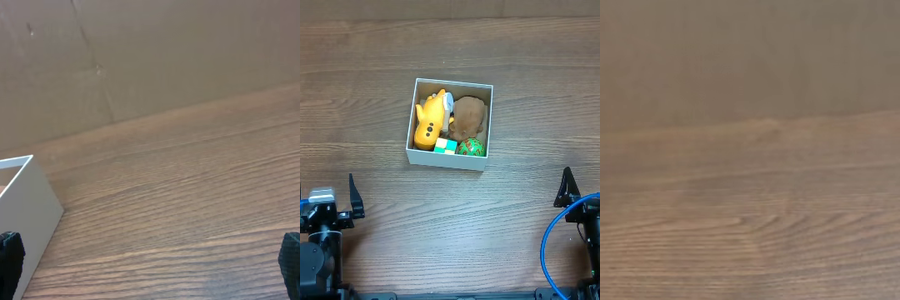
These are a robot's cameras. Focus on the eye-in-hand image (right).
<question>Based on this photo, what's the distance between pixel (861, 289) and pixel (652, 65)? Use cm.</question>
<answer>around 44.8 cm</answer>
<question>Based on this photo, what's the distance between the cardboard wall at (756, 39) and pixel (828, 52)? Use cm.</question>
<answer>around 10.3 cm</answer>
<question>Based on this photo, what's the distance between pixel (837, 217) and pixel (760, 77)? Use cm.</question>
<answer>around 27.9 cm</answer>
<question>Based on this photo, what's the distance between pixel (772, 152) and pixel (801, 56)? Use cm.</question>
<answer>around 14.9 cm</answer>
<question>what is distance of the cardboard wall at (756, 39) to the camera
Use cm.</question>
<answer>around 57.1 cm</answer>
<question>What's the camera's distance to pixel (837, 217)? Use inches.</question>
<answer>around 15.4 in</answer>
